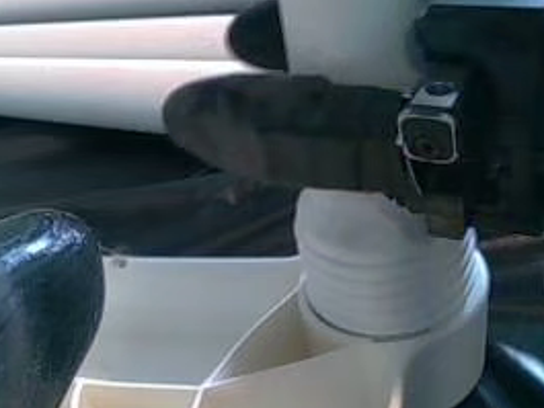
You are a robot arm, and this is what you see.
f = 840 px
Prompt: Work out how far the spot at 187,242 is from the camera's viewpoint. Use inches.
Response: 12.0 inches

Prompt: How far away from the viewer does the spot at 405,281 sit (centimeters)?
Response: 21.6 centimeters

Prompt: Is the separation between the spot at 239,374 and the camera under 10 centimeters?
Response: no

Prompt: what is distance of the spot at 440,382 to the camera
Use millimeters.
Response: 229 millimeters

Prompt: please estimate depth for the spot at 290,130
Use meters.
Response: 0.201 meters

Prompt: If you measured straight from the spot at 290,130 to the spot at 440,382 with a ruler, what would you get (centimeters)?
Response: 8.2 centimeters

